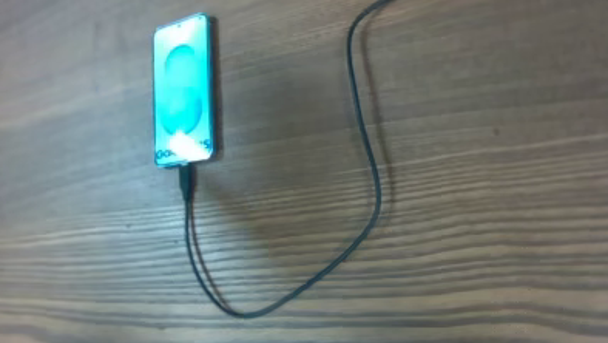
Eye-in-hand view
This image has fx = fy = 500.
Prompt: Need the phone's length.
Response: 146 mm

